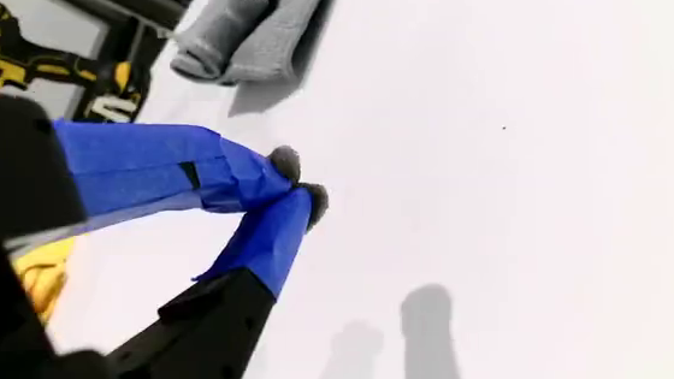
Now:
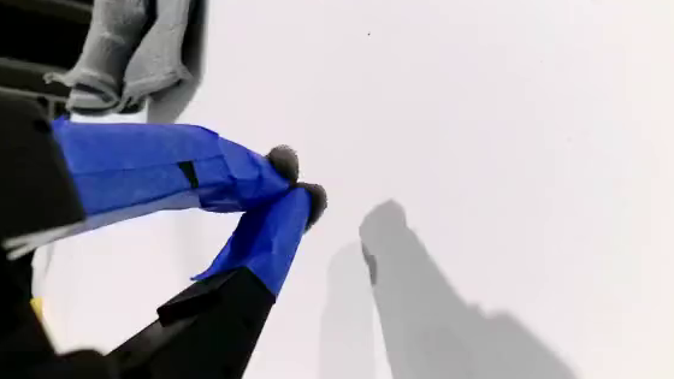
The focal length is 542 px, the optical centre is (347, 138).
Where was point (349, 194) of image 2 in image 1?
[454, 305]
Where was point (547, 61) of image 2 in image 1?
out of view
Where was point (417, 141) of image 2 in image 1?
[551, 294]
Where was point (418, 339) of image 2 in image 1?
out of view
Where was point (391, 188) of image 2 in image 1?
[506, 326]
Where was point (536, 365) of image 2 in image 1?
out of view
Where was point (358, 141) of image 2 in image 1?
[479, 255]
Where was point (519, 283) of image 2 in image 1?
out of view
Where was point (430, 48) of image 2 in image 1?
[596, 204]
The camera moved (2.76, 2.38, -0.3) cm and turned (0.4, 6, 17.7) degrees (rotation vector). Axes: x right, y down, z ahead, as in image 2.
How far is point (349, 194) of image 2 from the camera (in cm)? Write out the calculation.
Match in image 1: (454, 305)
Lens distortion: small
With the camera's turn undone = (454, 305) rotated by (-0.4, -6, -17.7) degrees = (442, 275)
Parallax in x = 442 - 349 = 93 px
Pixels from centre = 442 - 347 = 95 px
Depth = (focal length * move right - pixels from centre * move ahead) / parallax = (542 * 2.76 - 95 * (-0.3)) / 93 = (1495.92 - (-28.5)) / 93 = 1524.42 / 93 = 16.4 cm
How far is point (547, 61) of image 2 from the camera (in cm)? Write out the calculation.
Match in image 1: out of view, so can't triangulate
Estimated depth ~ 11.4 cm
